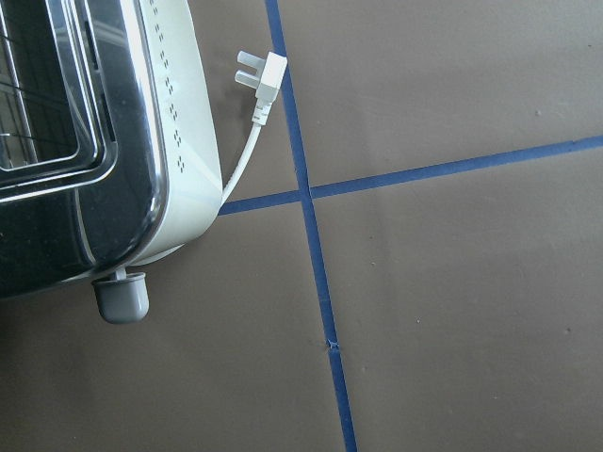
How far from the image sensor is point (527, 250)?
0.376 m

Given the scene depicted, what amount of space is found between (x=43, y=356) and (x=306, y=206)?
0.259 metres

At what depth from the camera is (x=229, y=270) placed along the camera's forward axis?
0.373 meters

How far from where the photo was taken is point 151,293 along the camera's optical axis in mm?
373

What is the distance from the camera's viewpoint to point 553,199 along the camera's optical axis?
37.4cm

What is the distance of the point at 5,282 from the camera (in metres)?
0.189

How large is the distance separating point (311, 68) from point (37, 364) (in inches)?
13.51

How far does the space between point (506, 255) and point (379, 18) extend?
0.745ft

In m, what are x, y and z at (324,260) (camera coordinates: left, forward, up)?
(-0.019, 0.374, -0.027)

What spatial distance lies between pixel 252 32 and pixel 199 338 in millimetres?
260

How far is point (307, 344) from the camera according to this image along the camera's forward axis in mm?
378

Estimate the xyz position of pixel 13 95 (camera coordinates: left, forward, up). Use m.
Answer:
(0.141, 0.213, 0.065)

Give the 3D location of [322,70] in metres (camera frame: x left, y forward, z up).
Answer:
(-0.017, 0.364, 0.132)

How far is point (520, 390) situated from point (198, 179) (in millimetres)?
330

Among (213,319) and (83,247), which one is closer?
(83,247)

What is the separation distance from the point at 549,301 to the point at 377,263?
0.154 m

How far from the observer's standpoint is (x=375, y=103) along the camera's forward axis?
0.366 meters

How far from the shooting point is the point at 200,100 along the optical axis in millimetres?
306

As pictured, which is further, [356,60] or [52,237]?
[356,60]

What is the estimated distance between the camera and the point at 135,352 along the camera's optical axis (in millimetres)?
376

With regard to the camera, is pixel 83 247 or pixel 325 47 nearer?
pixel 83 247
